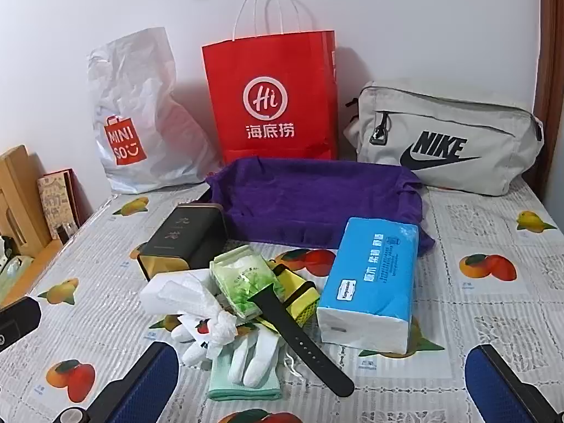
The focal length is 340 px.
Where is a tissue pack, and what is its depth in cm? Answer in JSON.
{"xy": [370, 287], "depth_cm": 32.3}
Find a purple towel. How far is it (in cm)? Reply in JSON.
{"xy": [315, 204], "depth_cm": 55.5}
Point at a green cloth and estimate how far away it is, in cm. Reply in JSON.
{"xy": [240, 391], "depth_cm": 28.9}
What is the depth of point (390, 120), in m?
0.57
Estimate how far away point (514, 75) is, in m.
0.61
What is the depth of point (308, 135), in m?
0.61
